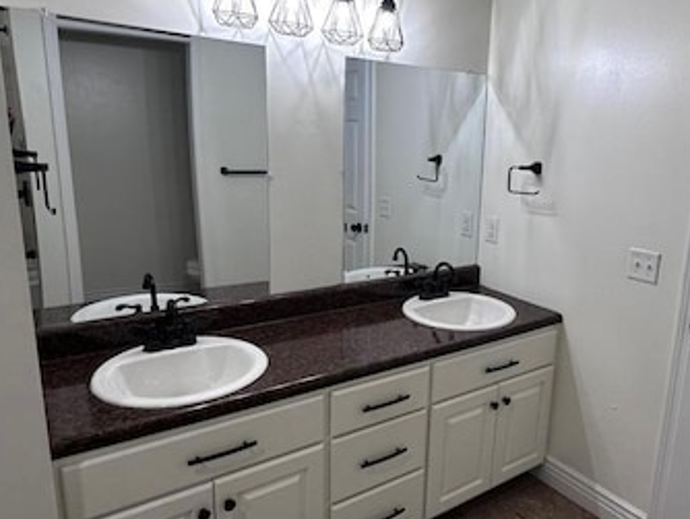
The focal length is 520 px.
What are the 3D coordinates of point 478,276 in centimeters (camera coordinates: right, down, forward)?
(69, 8, 253)

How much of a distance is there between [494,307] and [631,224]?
669mm

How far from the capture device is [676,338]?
168 centimetres

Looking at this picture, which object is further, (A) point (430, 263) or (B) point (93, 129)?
(A) point (430, 263)

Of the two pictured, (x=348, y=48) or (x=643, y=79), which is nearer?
(x=643, y=79)

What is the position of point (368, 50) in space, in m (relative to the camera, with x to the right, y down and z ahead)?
(0.12, -0.83, 2.08)

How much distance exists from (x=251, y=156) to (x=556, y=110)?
4.03ft

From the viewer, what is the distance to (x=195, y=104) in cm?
186

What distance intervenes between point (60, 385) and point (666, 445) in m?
1.97

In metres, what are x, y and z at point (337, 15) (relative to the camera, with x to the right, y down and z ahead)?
(-0.01, -0.91, 1.96)

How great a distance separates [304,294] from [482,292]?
878mm

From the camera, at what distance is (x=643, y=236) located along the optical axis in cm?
175

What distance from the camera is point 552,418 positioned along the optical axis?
222 cm

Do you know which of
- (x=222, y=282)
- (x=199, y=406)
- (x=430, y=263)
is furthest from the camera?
(x=430, y=263)

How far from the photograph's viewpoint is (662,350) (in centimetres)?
174

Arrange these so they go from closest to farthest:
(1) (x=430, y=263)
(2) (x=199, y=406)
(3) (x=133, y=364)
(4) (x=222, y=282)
(2) (x=199, y=406) → (3) (x=133, y=364) → (4) (x=222, y=282) → (1) (x=430, y=263)

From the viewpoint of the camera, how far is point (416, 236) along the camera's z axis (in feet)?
7.97

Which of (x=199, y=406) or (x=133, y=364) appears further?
(x=133, y=364)

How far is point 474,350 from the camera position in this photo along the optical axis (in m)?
1.87

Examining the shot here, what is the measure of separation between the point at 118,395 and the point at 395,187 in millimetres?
1393

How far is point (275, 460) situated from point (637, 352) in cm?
134

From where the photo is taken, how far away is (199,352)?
5.79 ft

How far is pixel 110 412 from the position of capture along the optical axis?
139 centimetres
